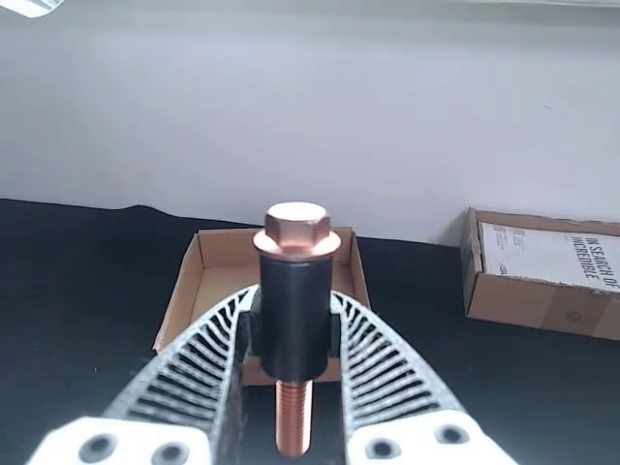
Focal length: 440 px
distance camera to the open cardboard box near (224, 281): 17.6 inches
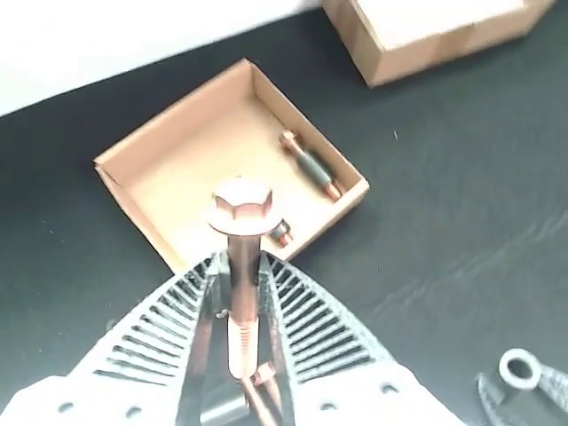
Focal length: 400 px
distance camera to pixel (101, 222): 14.7 inches
